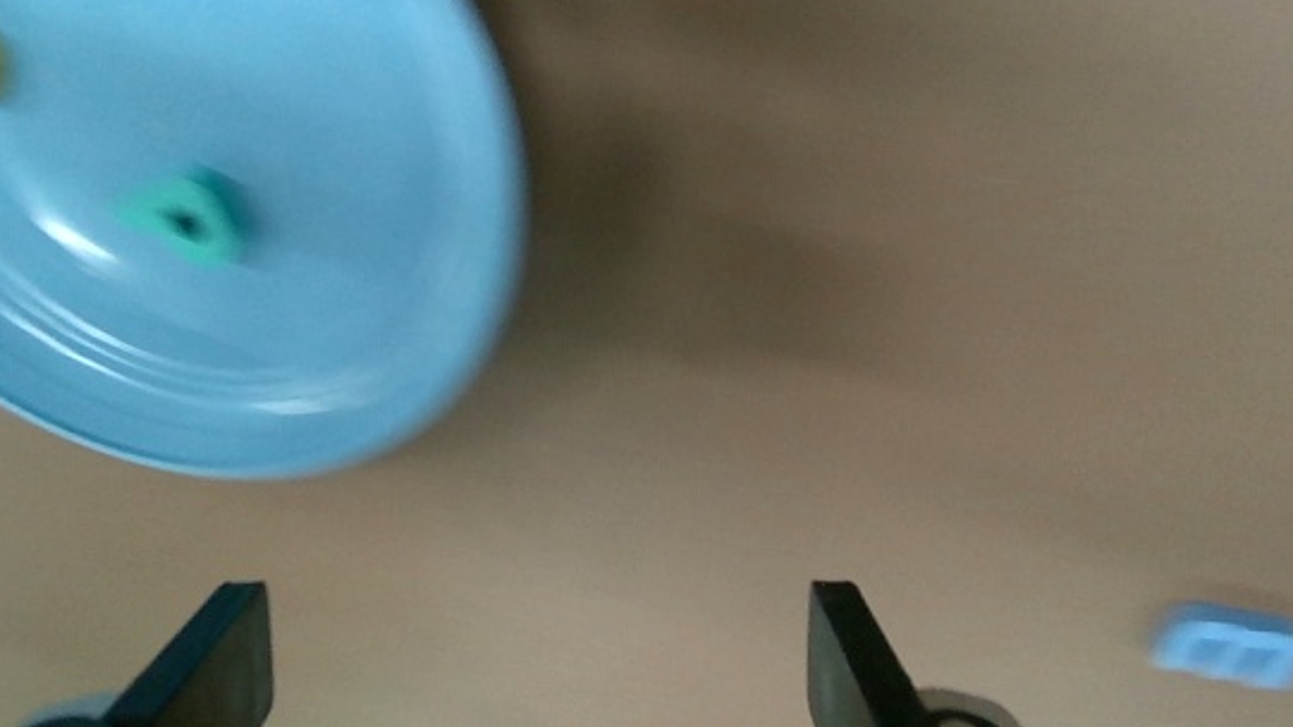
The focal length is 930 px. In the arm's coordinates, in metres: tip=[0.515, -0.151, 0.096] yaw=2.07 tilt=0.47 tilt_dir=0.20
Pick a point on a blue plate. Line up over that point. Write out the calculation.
Blue plate: at (378, 72)
Spot straight below the gripper: (614, 293)
Gap right in the image: about -0.056 m
Gap up in the image: about 0.062 m
Image right, in the arm's axes = (cos(yaw), sin(yaw)) = (cos(2.07), sin(2.07)) = (-0.479, 0.878)
Image up, in the arm's axes = (-sin(yaw), cos(yaw)) = (-0.878, -0.479)
Move = gap right * image right + gap up * image up = -0.056 * (-0.479, 0.878) + 0.062 * (-0.878, -0.479) = (-0.028, -0.079) m
Goal = tip + move = (0.515, -0.151) + (-0.028, -0.079) = (0.487, -0.230) m
Length of the move = sqrt((-0.028)^2 + (-0.079)^2) = 0.084 m
Lined up to begin with (within 0.02 m)? 0.084 >= 0.02, so no
